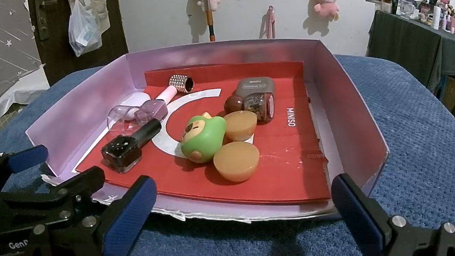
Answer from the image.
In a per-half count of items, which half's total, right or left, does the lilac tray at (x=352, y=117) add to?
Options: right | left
right
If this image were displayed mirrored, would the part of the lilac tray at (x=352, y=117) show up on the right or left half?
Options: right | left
left
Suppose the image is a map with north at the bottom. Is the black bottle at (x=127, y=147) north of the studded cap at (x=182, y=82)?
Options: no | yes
yes
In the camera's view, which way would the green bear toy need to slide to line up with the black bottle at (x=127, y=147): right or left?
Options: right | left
left
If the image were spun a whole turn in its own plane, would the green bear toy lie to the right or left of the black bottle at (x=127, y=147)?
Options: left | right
right
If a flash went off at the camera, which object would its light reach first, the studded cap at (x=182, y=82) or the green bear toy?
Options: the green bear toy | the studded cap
the green bear toy
